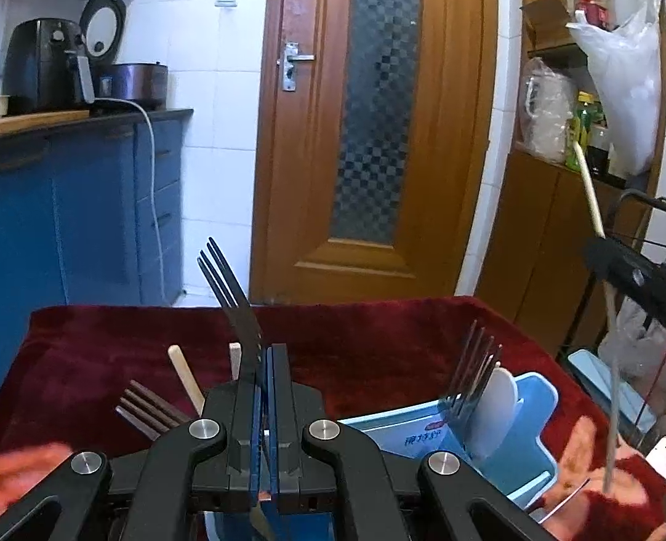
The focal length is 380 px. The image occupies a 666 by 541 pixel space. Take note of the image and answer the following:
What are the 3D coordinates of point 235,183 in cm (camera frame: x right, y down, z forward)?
(-36.6, -33.0, 138.3)

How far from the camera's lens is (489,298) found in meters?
1.301

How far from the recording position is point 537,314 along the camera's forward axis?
0.978 m

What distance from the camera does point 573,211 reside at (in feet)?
2.757

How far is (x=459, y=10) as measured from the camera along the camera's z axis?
111.1 cm

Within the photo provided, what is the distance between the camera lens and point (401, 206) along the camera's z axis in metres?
1.425

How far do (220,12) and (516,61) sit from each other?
1.101 m

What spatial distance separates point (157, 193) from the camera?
3.755ft

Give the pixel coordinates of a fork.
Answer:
[228, 292]

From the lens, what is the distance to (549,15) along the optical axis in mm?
842

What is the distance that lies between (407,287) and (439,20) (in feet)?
3.445

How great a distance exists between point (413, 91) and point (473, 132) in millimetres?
277

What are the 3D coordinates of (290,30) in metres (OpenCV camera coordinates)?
(-0.117, -0.835, 1.133)

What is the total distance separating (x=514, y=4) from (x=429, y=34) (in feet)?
1.316

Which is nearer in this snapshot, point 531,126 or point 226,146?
point 531,126

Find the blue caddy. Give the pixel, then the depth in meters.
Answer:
(406, 434), 0.176 meters

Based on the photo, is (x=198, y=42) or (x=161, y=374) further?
(x=198, y=42)

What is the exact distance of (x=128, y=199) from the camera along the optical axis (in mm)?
938

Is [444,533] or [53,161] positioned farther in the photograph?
[53,161]
